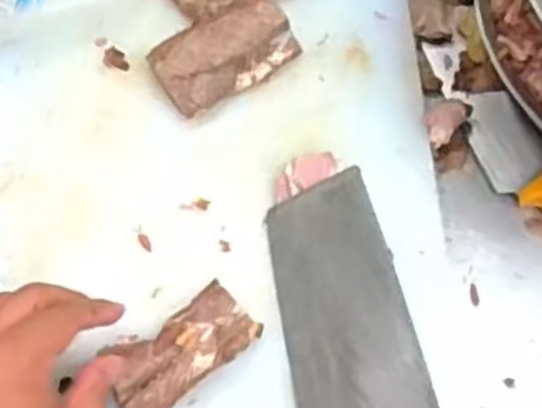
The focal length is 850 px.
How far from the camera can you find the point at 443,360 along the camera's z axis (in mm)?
598

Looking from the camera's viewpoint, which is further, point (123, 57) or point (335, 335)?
point (123, 57)

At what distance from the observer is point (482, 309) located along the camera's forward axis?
0.615 meters

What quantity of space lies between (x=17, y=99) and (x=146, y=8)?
0.406 feet

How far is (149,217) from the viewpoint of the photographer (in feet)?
1.979

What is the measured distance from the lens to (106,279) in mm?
588

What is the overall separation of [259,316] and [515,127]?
0.243m

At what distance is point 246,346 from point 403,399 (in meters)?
0.108

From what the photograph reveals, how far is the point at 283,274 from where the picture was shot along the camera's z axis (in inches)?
23.18

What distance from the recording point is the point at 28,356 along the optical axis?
45.9cm

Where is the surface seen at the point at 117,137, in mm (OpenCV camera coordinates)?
(-114, -50, 625)

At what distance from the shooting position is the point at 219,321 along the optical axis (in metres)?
0.570

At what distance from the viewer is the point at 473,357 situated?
601mm

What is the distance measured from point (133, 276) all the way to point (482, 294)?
249mm

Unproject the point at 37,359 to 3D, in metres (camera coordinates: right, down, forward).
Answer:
(-0.128, 0.086, 0.460)

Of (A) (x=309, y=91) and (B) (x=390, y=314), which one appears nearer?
(B) (x=390, y=314)

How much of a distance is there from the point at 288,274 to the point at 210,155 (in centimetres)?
10.8

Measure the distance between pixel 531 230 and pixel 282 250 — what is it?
187mm

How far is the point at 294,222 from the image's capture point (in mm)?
593

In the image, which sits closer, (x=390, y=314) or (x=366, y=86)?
(x=390, y=314)

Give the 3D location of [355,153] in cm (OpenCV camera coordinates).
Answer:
(6.1, -3.7, 62.1)
